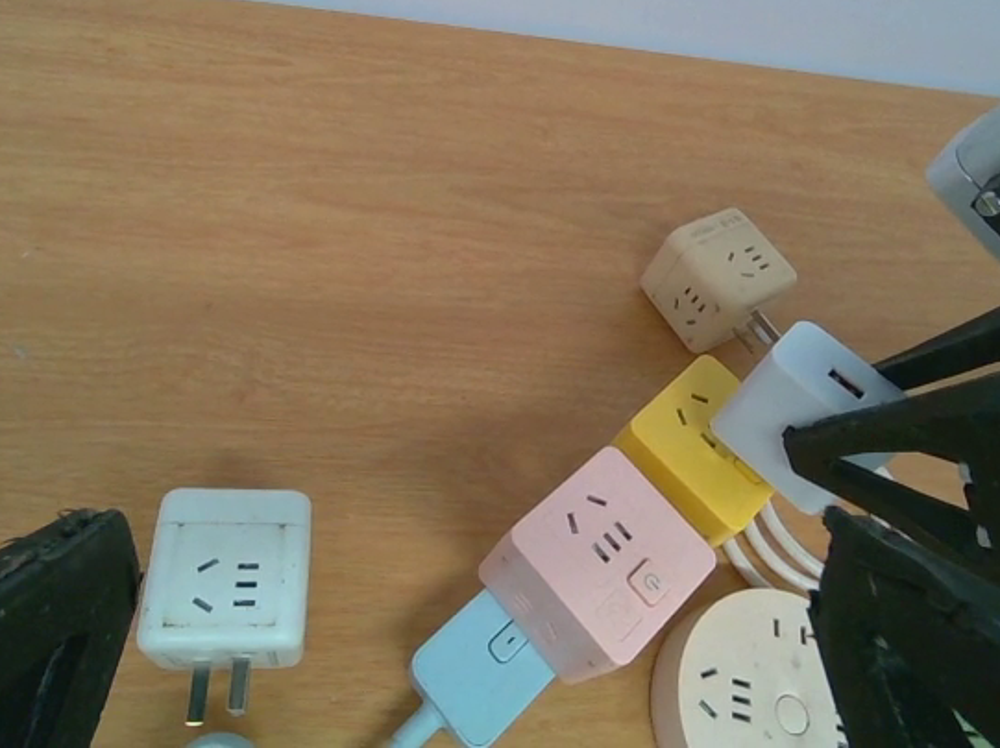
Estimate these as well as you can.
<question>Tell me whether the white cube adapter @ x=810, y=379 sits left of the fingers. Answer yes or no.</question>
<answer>no</answer>
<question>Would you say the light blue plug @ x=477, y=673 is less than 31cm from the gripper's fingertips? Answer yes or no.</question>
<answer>yes</answer>
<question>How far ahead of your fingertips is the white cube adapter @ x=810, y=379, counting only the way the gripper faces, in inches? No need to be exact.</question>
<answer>5in in the pointing direction.</answer>
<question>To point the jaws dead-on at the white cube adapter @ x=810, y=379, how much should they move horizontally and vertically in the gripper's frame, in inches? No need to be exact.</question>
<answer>You'd move 4in to the right and 2in down.</answer>
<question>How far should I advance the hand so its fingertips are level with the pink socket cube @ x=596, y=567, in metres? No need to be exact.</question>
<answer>0.12m or so.</answer>
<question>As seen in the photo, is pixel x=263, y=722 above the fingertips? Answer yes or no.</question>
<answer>No.</answer>
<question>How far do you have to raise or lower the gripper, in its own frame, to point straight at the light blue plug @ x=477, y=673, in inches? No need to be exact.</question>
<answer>It's 7in down.</answer>
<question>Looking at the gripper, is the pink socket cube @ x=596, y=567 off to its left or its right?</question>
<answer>Hmm, right.</answer>
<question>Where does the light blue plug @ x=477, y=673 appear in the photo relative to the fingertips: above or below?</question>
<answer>The light blue plug @ x=477, y=673 appears below the fingertips in the photo.</answer>
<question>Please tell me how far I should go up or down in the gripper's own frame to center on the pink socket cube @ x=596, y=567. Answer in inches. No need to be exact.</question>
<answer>Move the gripper 5in down.</answer>
